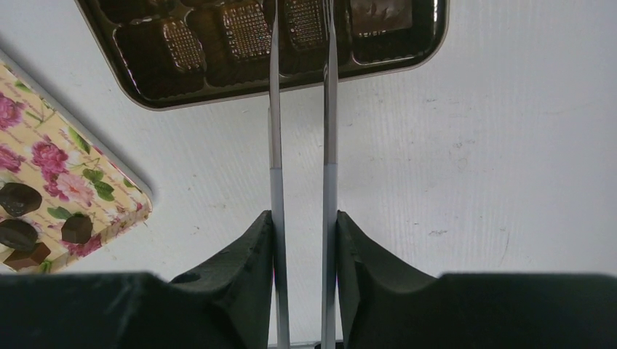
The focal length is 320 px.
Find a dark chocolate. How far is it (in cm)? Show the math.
Location: (76, 229)
Edges: (74, 243), (79, 214)
Apparent span = √((79 − 74)² + (243 − 214)²) = 29 px
True span ≈ 2.7 cm
Distance from the camera = focal length × true span ÷ apparent span = 320 × 2.7 ÷ 29 = 29.8 cm
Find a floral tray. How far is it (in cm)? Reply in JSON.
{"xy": [54, 160], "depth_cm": 27.4}
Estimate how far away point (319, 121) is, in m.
0.246
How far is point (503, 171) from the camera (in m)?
0.261
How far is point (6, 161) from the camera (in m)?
0.276
